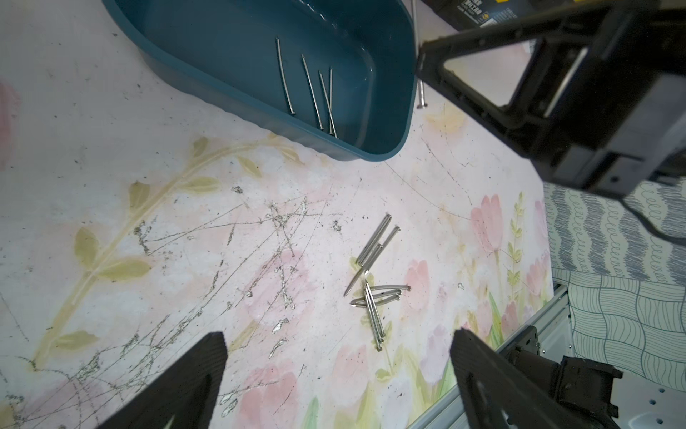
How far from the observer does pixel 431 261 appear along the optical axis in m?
0.35

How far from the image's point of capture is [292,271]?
24.5cm

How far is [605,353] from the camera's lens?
1.892 ft

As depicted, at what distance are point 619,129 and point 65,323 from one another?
321 millimetres

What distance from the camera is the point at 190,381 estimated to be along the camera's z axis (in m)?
0.08

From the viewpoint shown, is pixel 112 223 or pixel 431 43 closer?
pixel 431 43

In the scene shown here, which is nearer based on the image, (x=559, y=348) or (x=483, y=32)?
(x=483, y=32)

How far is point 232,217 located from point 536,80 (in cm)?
22.8

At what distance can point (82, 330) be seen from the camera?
0.545 ft

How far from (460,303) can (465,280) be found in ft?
0.12

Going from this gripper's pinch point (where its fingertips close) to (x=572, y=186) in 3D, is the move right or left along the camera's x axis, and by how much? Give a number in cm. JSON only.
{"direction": "right", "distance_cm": 10.7}

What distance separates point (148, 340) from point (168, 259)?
0.06m

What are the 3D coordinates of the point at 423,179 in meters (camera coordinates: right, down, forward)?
(0.125, -0.041, 0.352)

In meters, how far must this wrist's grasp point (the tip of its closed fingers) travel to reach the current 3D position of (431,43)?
0.15

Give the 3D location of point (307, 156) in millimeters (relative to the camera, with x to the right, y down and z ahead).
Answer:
(-33, -52, 258)

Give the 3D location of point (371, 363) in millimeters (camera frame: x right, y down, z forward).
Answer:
(40, 175, 293)

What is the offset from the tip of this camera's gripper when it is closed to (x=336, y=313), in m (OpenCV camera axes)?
(-0.002, 0.059, 0.175)

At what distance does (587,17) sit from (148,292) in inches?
11.71

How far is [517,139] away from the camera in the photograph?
0.13m

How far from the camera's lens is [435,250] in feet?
1.18

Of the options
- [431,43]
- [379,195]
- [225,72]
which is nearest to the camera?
[431,43]

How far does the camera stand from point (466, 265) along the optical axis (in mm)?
399

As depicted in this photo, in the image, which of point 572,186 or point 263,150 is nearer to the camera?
point 572,186

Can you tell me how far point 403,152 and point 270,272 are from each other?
0.23 m

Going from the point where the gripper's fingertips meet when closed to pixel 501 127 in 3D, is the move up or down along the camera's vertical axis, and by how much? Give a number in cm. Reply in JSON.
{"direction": "up", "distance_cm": 9.3}

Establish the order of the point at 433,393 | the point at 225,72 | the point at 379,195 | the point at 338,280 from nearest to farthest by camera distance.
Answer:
the point at 225,72 → the point at 338,280 → the point at 379,195 → the point at 433,393

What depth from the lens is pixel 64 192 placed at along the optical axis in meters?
0.16
